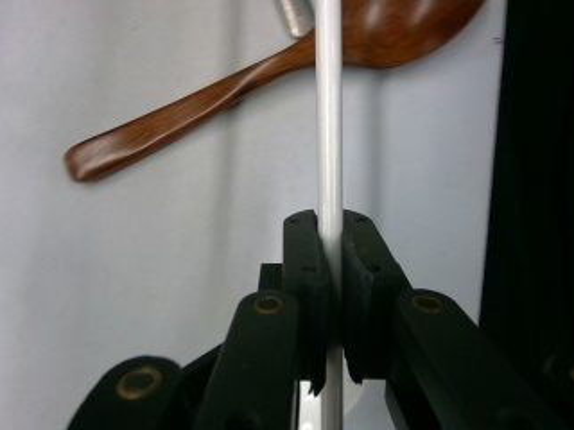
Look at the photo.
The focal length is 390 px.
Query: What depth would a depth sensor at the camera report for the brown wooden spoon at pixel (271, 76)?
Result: 15.7 centimetres
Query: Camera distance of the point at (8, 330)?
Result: 16.4 centimetres
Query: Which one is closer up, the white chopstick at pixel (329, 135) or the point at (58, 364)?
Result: the white chopstick at pixel (329, 135)
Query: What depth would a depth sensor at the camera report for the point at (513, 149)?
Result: 16.0 centimetres
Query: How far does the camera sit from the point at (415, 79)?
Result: 16.0 centimetres
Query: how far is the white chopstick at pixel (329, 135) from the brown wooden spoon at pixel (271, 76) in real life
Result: 7.8 centimetres
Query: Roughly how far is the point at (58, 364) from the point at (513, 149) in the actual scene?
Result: 21.0 centimetres
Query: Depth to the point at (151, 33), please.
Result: 16.8 centimetres
